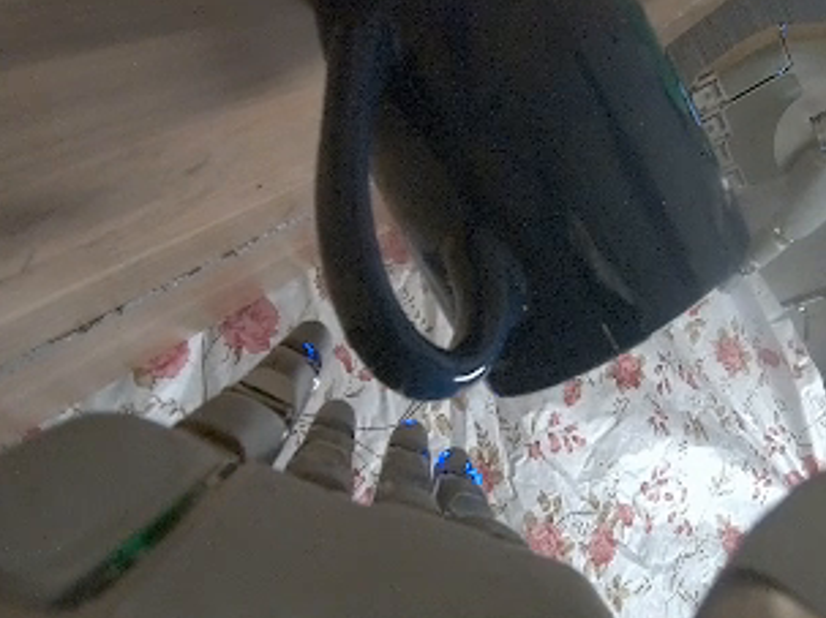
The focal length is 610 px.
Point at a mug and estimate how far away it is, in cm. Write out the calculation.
Position in the image: (508, 110)
Opposite edges: (318, 201), (658, 47)
Span in the image = √((658 - 318)² + (201 - 47)²) = 373 px
True span ≈ 7.7 cm
Depth = focal length · true span / span in the image = 610 · 7.7 / 373 = 12.6 cm
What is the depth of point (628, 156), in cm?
12.8
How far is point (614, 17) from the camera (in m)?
0.128
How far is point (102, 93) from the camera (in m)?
0.136
